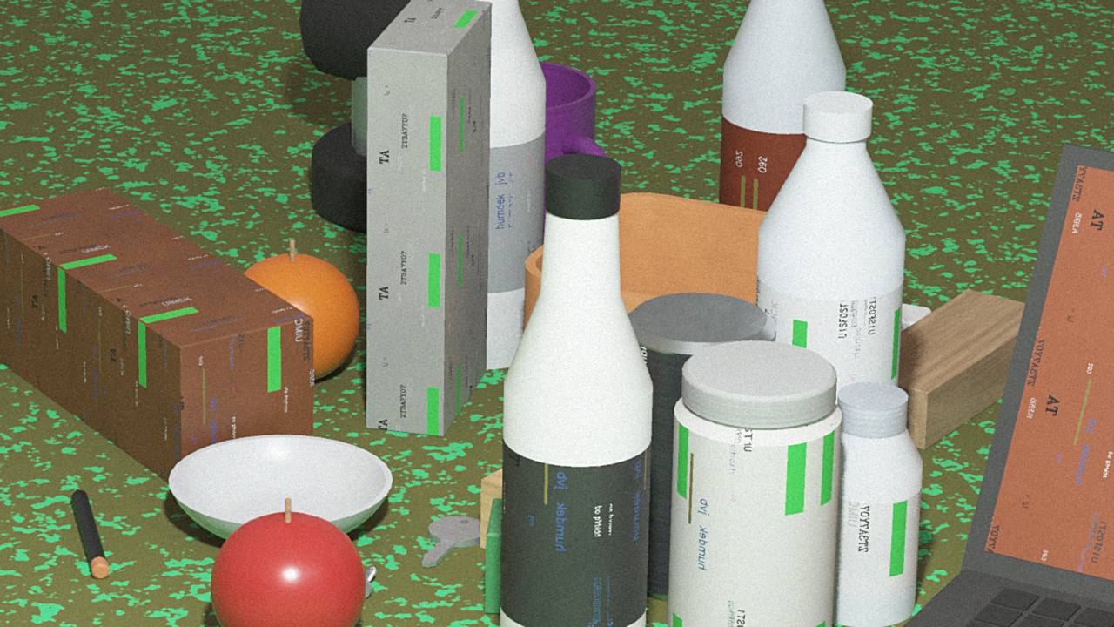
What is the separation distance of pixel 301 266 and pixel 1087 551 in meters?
0.43

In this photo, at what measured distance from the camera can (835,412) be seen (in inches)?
70.29

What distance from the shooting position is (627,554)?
174.4 centimetres

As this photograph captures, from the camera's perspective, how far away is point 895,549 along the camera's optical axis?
1.84 meters

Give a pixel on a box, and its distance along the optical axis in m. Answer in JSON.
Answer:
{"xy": [147, 331], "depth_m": 1.964}

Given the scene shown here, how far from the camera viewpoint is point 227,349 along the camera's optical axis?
1.96 meters

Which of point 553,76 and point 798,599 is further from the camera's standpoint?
point 553,76

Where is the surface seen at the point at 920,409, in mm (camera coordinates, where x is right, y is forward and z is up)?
(170, 2022, -45)

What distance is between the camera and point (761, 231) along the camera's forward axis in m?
1.90

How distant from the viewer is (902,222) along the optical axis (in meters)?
2.31

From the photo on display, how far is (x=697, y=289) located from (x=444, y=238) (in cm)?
17.6

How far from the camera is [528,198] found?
2.09 meters

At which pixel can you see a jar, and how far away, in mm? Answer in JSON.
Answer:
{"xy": [754, 488], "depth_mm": 1765}

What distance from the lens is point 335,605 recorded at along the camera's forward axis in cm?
178.4

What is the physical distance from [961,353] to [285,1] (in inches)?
28.23

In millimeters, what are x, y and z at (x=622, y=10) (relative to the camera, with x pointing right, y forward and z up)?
(40, 2642, 185)

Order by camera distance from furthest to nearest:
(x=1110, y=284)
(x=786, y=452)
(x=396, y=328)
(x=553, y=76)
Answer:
(x=553, y=76) > (x=396, y=328) > (x=1110, y=284) > (x=786, y=452)

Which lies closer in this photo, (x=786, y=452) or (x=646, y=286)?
(x=786, y=452)

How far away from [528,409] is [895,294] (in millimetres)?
244
